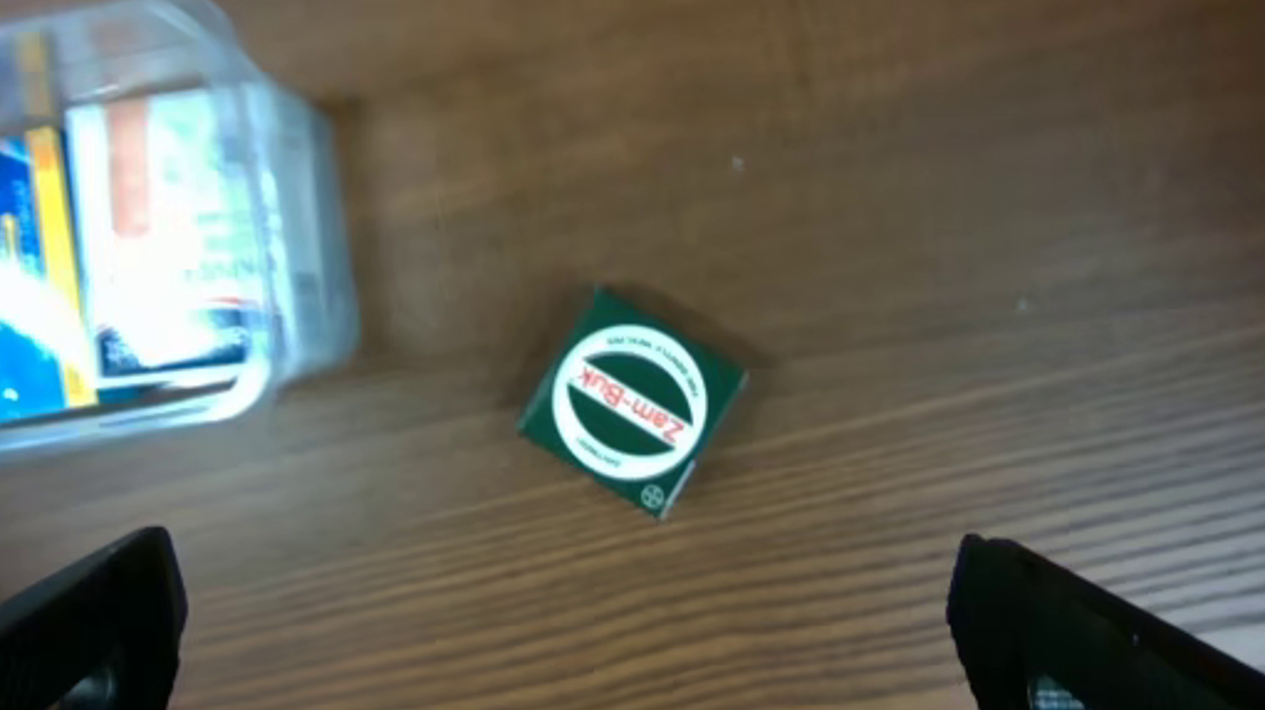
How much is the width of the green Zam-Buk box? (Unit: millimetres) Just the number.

62

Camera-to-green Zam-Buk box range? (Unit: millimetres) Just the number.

292

